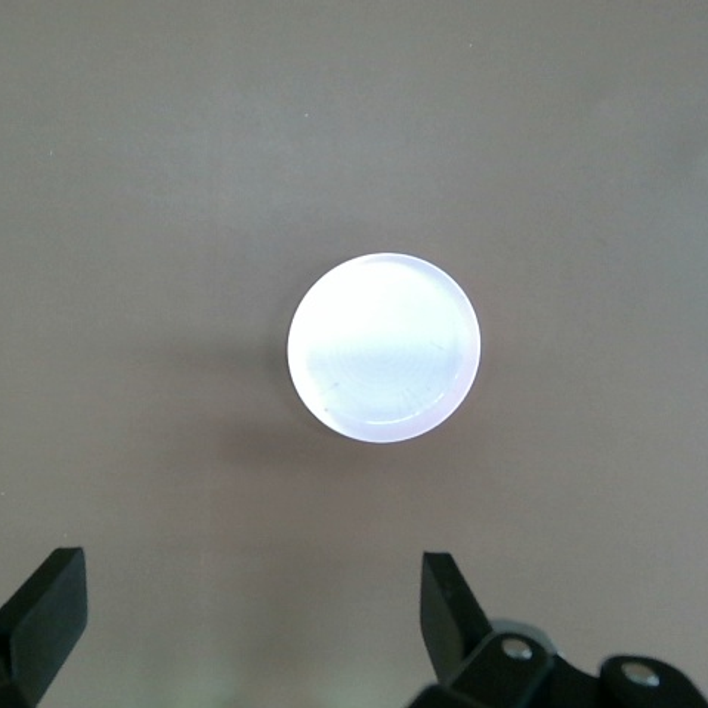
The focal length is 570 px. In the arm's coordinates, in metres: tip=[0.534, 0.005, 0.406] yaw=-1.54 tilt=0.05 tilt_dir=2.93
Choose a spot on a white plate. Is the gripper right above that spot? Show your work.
White plate: at (383, 348)
Going straight down, the gripper lands at: (285, 349)
Error right in the picture ~ 0.096 m
Error up in the picture ~ 0.001 m
Picture right, in the arm's axes = (cos(yaw), sin(yaw)) = (cos(-1.54), sin(-1.54)) = (0.031, -1.000)
Picture up, in the arm's axes = (-sin(yaw), cos(yaw)) = (1.000, 0.031)
Move = error right * picture right + error up * picture up = 0.096 * (0.031, -1.000) + 0.001 * (1.000, 0.031) = (0.004, -0.096) m
Goal = tip + move = (0.534, 0.005) + (0.004, -0.096) = (0.538, -0.091) m
Distance to move = sqrt(0.004**2 + (-0.096)**2) = 0.096 m
Lined up (within 0.02 m)? 0.096 >= 0.02, so no
